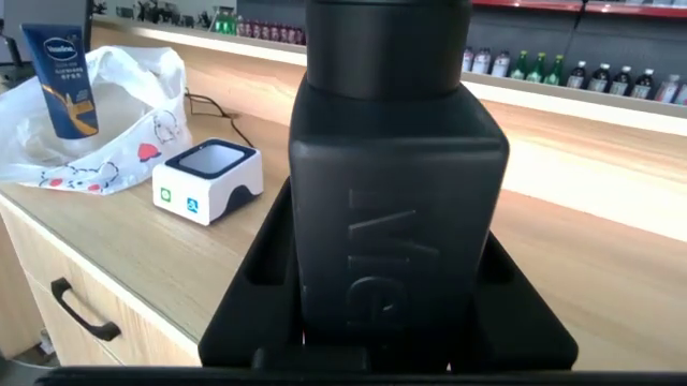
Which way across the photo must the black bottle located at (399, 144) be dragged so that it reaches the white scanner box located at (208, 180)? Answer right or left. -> left
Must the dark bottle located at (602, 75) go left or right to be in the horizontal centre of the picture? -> left
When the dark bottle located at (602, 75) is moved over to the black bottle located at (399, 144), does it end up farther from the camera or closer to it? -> closer
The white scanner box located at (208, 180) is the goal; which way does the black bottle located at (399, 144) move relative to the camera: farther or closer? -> farther
